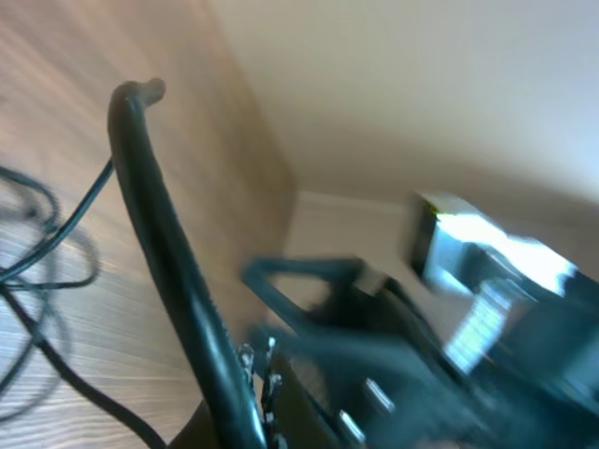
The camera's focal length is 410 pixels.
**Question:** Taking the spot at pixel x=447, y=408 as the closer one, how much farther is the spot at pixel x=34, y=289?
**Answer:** Looks like 16.6 cm.

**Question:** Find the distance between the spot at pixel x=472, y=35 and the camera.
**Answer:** Close to 53.2 cm.

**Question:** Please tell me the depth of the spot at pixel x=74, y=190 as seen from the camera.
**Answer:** 38.3 cm from the camera.

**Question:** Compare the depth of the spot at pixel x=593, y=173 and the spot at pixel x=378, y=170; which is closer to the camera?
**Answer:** The spot at pixel x=593, y=173 is the nearer one.

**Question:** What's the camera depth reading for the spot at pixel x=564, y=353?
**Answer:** 22.9 cm.

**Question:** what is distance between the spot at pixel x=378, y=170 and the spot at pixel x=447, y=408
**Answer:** 76.5 cm

